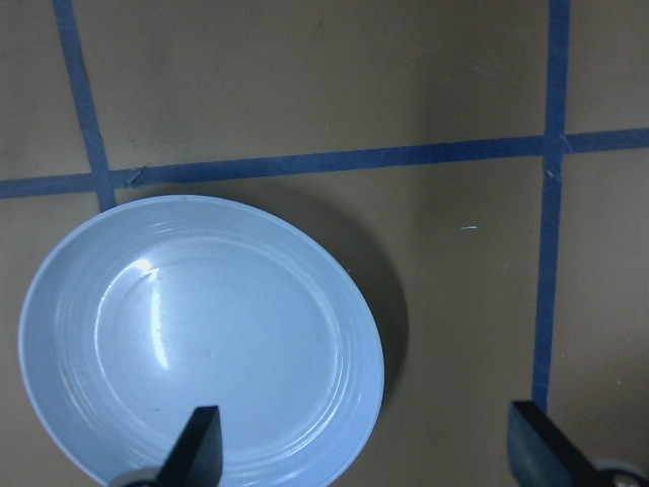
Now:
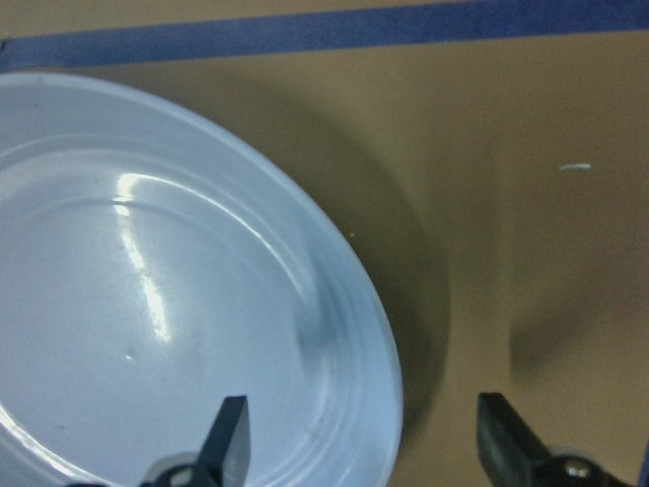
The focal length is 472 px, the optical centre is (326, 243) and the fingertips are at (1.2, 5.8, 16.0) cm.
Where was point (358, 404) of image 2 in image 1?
[356, 374]
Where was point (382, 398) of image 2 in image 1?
[371, 368]
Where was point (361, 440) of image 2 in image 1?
[358, 398]
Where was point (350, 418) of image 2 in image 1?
[351, 384]
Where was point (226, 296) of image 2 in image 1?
[273, 312]
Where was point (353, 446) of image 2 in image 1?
[354, 403]
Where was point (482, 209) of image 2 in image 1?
[421, 252]
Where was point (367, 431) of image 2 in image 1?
[362, 392]
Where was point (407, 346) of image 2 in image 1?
[385, 334]
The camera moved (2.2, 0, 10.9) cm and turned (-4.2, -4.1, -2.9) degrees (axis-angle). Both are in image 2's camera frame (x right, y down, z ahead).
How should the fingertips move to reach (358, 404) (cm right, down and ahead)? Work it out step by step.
Same point in image 1: (356, 374)
Lens distortion: small
Without the rotation = (356, 374) rotated by (4.2, 4.1, 2.9) degrees = (384, 340)
Parallax in y = 340 - 404 = -64 px
Pixels from centre = 340 - 243 = 97 px
Depth = (focal length * move down - pixels from centre * move ahead) / parallax = (472 * 0 - 97 * 10.9) / (-64) = (0 - 1057.3) / (-64) = -1057.3 / (-64) = 16.5 cm
Right of the camera = (x - centre x) * depth / focal length = (358 - 326) * 16.5 / 472 = 1.1 cm
Down from the camera = (y - centre y) * depth / focal length = (404 - 243) * 16.5 / 472 = 5.6 cm
From the fingertips = (right, down, depth) - fingertips = (1.1, 5.6, 16.5) - (1.2, 5.8, 16.0) = (-0.1, -0.2, 0.5) cm
Between the fingers? maybe
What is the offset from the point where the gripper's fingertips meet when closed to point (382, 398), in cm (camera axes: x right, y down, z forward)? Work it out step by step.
Same point in image 1: (371, 368)
Lens distortion: small
Without the rotation = (371, 368) rotated by (4.2, 4.1, 2.9) degrees = (399, 335)
Parallax in y = 335 - 398 = -63 px
Pixels from centre = 335 - 243 = 92 px
Depth = (focal length * move down - pixels from centre * move ahead) / parallax = (472 * 0 - 92 * 10.9) / (-63) = (0 - 1002.8) / (-63) = -1002.8 / (-63) = 15.9 cm
Right of the camera = (x - centre x) * depth / focal length = (382 - 326) * 15.9 / 472 = 1.9 cm
Down from the camera = (y - centre y) * depth / focal length = (398 - 243) * 15.9 / 472 = 5.2 cm
From the fingertips = (right, down, depth) - fingertips = (1.9, 5.2, 15.9) - (1.2, 5.8, 16.0) = (0.7, -0.6, -0.1) cm
Between the fingers? yes
